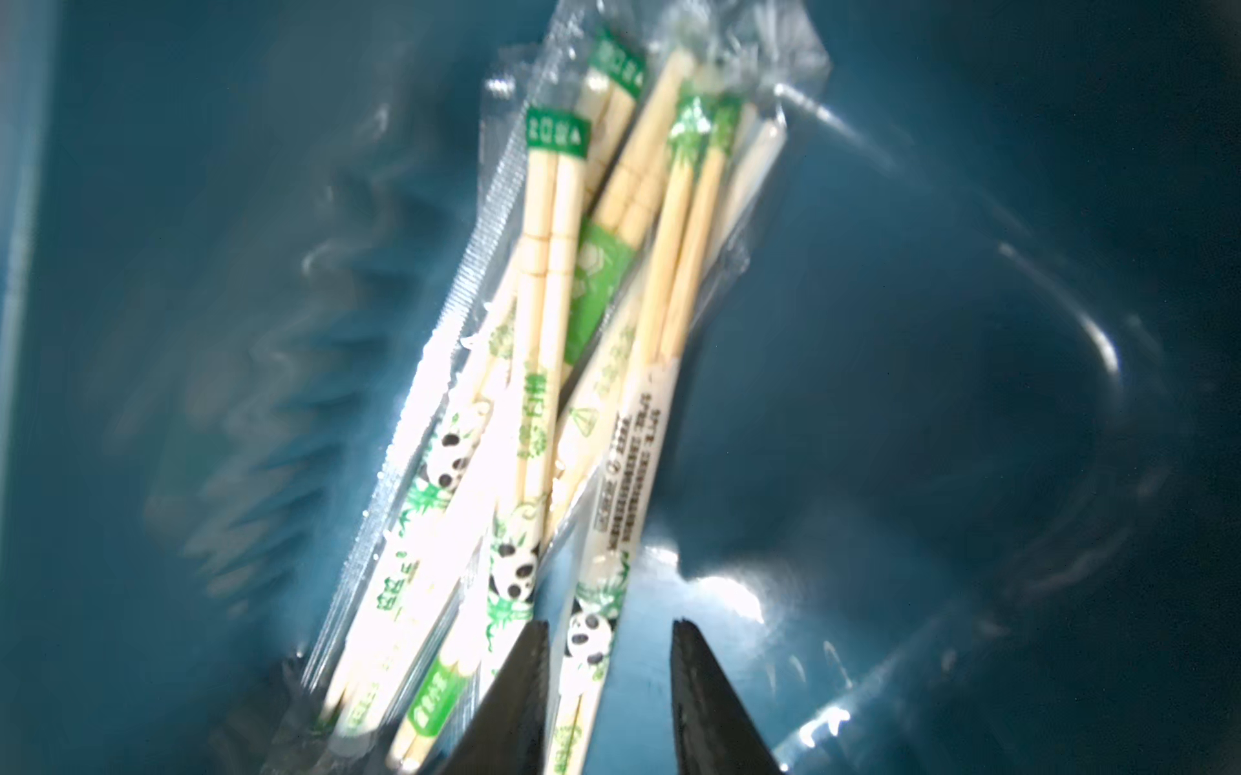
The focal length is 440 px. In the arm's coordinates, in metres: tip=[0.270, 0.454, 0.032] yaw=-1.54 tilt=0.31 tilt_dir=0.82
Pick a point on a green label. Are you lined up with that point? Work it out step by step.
Green label: pixel (558, 133)
Going straight down, the gripper lands at: (615, 616)
Error right in the image ≈ -0.009 m
Error up in the image ≈ 0.093 m
Image right, in the arm's axes = (cos(yaw), sin(yaw)) = (cos(-1.54), sin(-1.54)) = (0.031, -1.000)
Image up, in the arm's axes = (-sin(yaw), cos(yaw)) = (1.000, 0.031)
Move = error right * image right + error up * image up = -0.009 * (0.031, -1.000) + 0.093 * (1.000, 0.031) = (0.093, 0.012) m
New position = tip + move = (0.270, 0.454) + (0.093, 0.012) = (0.363, 0.466) m
Distance to move = sqrt(0.093^2 + 0.012^2) = 0.094 m
Lined up (within 0.02 m)? 0.094 >= 0.02, so no
